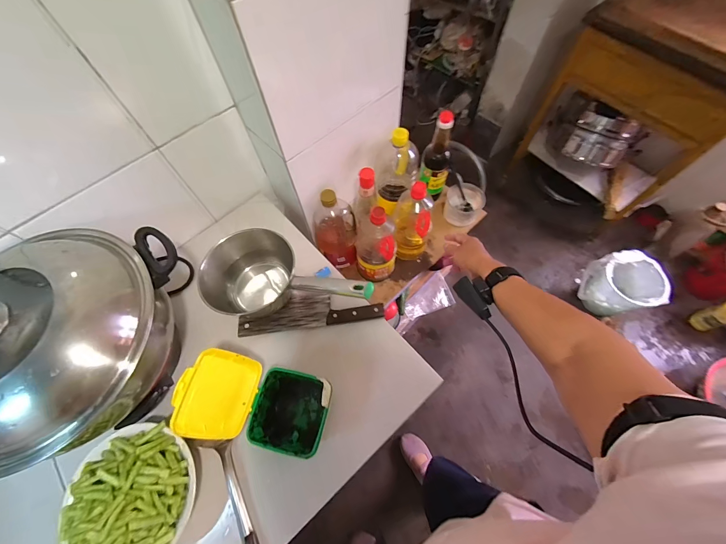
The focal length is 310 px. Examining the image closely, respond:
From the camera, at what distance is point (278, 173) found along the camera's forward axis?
0.735 m

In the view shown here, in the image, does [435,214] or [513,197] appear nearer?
[435,214]

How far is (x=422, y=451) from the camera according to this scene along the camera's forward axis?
1.089 meters

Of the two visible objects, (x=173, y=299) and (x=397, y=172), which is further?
(x=397, y=172)

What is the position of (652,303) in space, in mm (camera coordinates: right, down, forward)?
(1022, 111, 1083)

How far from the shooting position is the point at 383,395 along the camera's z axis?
1.841 feet

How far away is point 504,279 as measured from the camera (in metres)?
0.456

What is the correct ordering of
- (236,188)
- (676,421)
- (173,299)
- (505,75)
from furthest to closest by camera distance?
(505,75) → (236,188) → (173,299) → (676,421)

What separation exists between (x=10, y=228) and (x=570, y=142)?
69.61 inches

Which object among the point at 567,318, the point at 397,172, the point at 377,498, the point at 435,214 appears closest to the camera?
the point at 567,318

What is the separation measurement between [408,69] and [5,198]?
1.857 m

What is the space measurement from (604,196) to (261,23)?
4.938 feet

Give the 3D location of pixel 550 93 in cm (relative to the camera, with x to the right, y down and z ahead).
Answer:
(76.4, -72.8, 125.2)

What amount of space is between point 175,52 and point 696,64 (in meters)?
1.369

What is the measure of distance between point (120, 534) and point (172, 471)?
0.080 meters

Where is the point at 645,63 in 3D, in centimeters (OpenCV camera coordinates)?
(98.2, -72.6, 106.6)

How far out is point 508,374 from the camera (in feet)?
3.947

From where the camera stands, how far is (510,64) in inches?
50.25

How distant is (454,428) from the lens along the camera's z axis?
1152 millimetres

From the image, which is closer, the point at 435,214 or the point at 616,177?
the point at 435,214

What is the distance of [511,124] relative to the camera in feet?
4.668

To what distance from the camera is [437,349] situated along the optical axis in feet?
4.159

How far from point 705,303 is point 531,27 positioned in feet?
4.026
